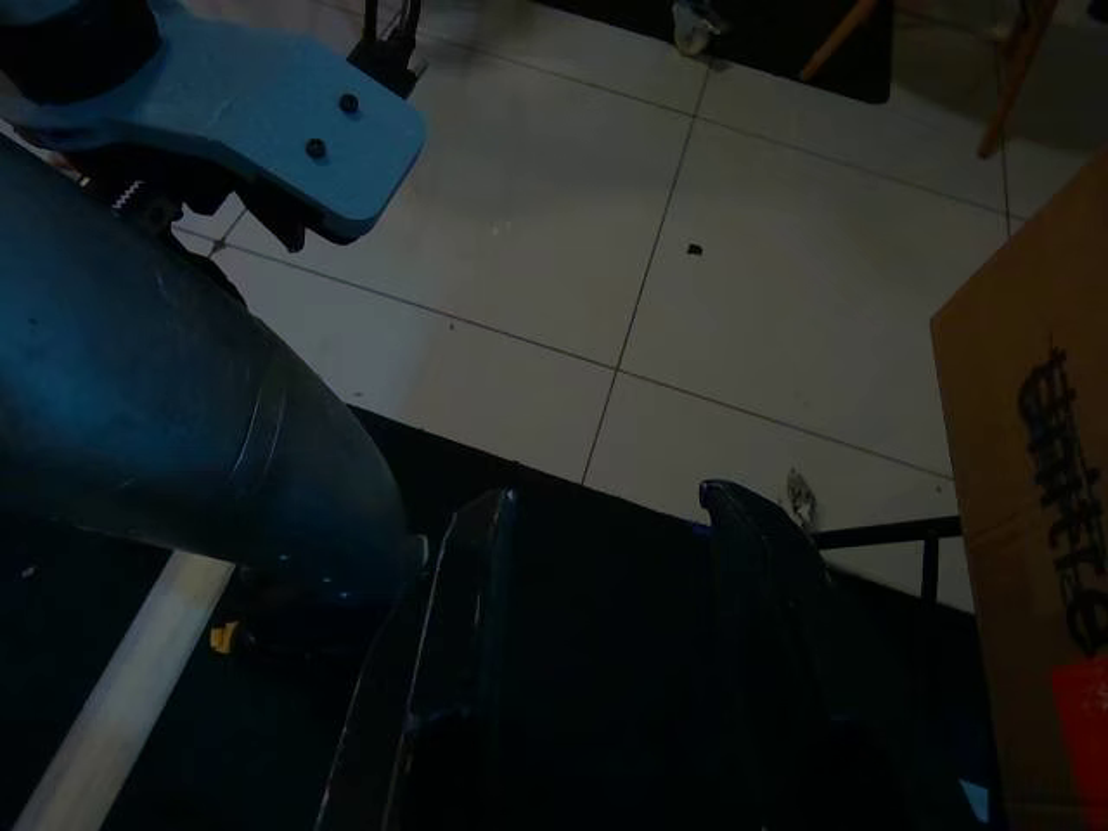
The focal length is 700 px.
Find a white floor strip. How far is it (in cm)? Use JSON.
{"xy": [87, 774], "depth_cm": 65.1}
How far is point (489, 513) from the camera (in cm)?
9.2
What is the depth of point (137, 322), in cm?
19.4
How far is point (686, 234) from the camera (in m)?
1.114
